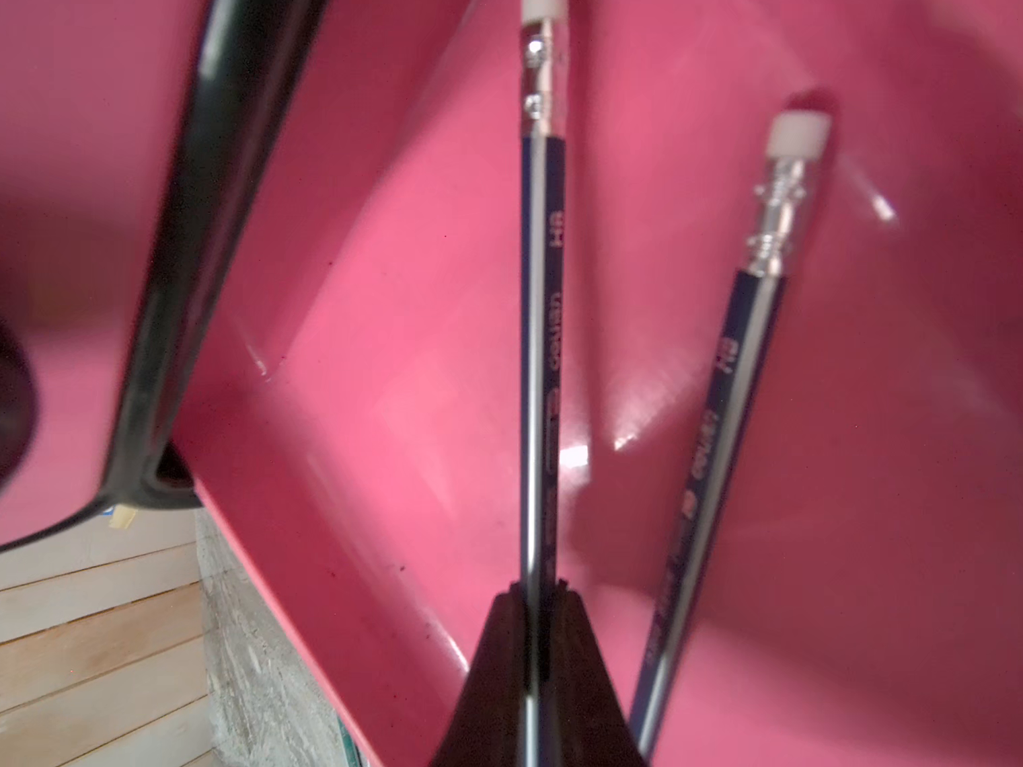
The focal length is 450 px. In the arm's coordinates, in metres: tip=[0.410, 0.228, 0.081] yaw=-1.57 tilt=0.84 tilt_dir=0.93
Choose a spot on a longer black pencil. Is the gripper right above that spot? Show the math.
Longer black pencil: pixel (539, 311)
Going straight down, the gripper lands at: (589, 587)
Offset right in the image ≈ 0.013 m, after correcting for the viewing angle (in raw pixels, the point is left of the landing spot)
Offset up in the image ≈ 0.058 m
Image right, in the arm's axes = (cos(yaw), sin(yaw)) = (cos(-1.57), sin(-1.57)) = (0.001, -1.000)
Image up, in the arm's axes = (-sin(yaw), cos(yaw)) = (1.000, 0.001)
Move = offset right · image right + offset up · image up = 0.013 · (0.001, -1.000) + 0.058 · (1.000, 0.001) = (0.058, -0.013) m
Goal = tip + move = (0.410, 0.228) + (0.058, -0.013) = (0.468, 0.215) m
Length of the move = √(0.058² + (-0.013)²) = 0.059 m
Lined up (within 0.02 m)? 0.059 ≥ 0.02, so no
